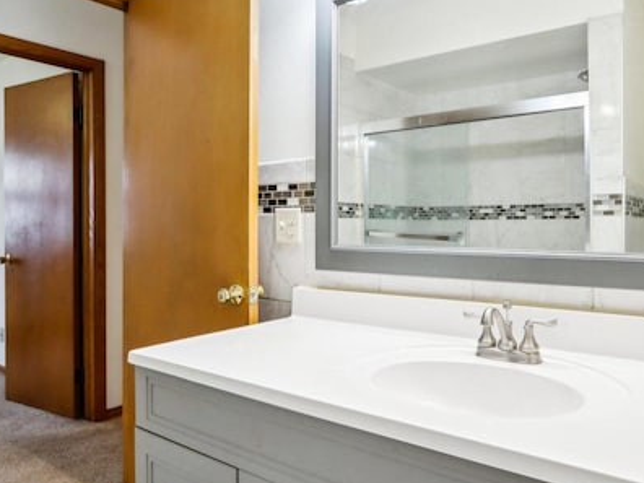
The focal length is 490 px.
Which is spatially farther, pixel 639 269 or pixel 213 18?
pixel 213 18

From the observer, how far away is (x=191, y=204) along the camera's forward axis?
171 centimetres

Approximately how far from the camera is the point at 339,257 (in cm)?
150

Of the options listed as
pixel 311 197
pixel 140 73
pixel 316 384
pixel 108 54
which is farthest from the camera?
pixel 108 54

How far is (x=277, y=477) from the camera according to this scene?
873 millimetres

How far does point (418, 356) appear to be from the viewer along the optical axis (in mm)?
1081

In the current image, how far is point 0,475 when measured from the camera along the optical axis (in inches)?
92.7

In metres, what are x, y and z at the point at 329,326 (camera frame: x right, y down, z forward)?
(0.03, 0.23, 1.38)

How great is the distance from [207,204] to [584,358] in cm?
119

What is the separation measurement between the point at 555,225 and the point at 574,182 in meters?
0.11

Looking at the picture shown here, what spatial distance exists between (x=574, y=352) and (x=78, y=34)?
289 cm

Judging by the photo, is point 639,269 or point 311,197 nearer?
point 639,269

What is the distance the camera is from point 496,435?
2.03 feet

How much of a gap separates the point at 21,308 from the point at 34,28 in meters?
1.62

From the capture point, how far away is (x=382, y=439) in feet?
2.37

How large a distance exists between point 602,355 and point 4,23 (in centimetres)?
302

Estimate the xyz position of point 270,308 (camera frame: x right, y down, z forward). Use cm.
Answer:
(-16, 22, 170)

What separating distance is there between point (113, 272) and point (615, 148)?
8.61ft

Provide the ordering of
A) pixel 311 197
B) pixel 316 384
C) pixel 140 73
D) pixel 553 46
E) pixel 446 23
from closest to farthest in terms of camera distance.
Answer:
pixel 316 384 < pixel 553 46 < pixel 446 23 < pixel 311 197 < pixel 140 73

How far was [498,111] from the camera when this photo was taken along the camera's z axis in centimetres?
122

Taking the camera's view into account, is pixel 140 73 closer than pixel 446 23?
No

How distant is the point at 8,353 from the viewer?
134 inches

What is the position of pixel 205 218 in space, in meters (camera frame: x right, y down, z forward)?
(-0.36, -0.07, 1.66)
